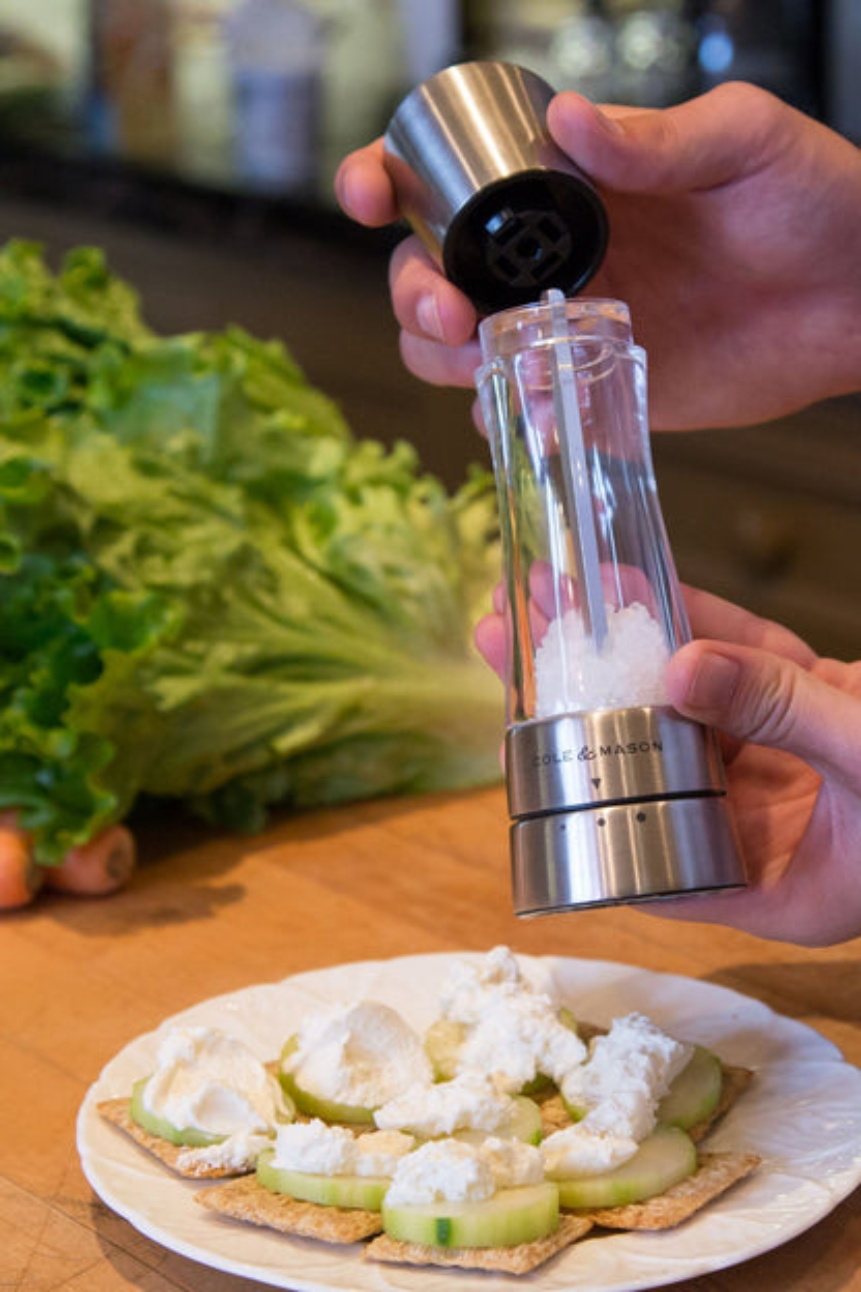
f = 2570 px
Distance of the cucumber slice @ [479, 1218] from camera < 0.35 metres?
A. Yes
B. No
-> B
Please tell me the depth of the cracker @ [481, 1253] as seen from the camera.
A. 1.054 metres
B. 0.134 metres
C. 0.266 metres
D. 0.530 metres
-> D
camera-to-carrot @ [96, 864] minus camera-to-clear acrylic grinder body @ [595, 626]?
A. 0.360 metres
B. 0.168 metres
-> B
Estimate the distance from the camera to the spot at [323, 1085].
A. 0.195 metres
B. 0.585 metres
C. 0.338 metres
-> B
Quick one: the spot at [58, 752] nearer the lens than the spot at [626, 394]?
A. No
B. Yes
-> A
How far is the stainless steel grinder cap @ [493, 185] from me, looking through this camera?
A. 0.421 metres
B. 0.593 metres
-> B
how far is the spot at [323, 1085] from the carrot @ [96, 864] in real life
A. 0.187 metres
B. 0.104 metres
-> A
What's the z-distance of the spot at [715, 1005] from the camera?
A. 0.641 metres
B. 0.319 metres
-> A
